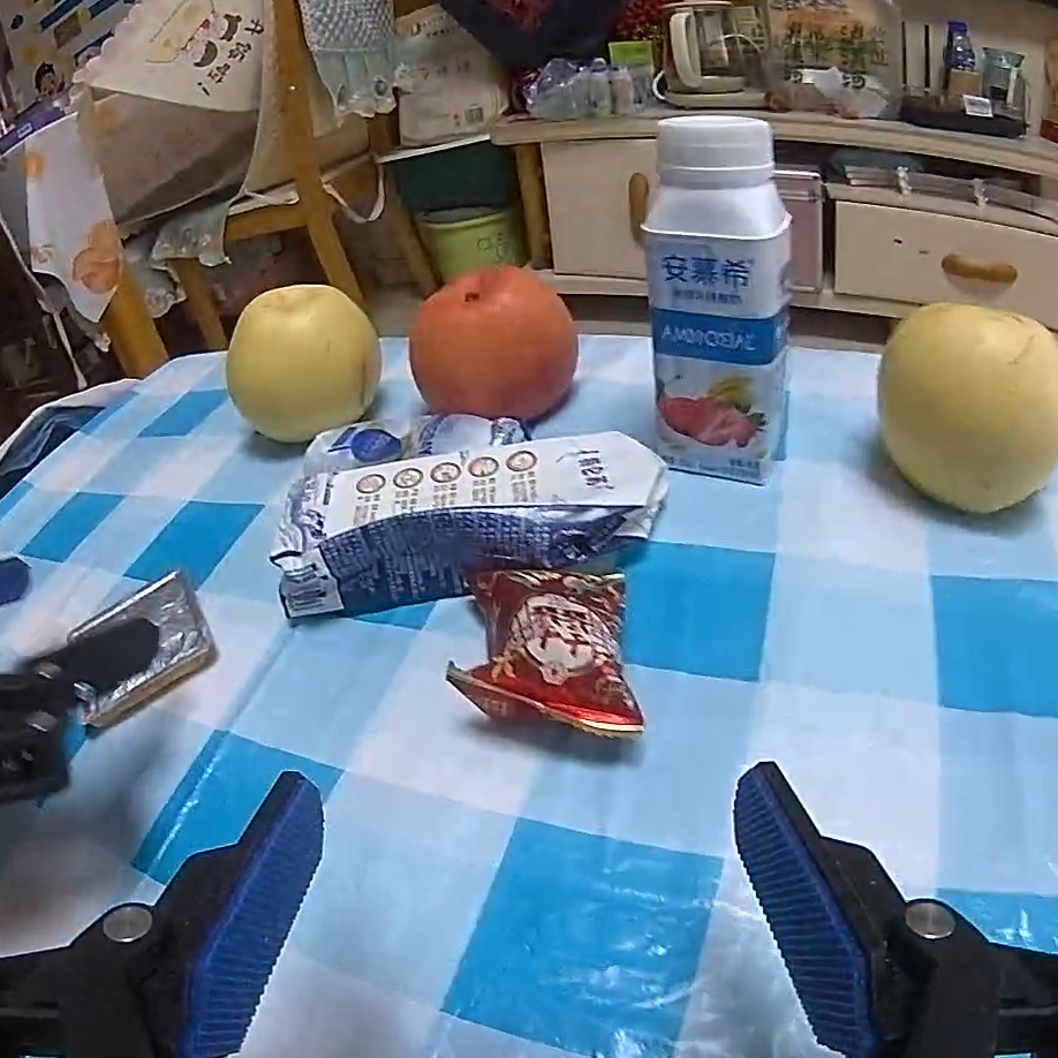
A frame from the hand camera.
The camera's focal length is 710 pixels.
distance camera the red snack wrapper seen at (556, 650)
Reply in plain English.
Seen from the camera, the red snack wrapper seen at (556, 650) lies at a depth of 0.187 meters.

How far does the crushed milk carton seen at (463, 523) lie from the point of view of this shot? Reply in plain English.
The camera sees the crushed milk carton seen at (463, 523) at a depth of 0.226 meters.

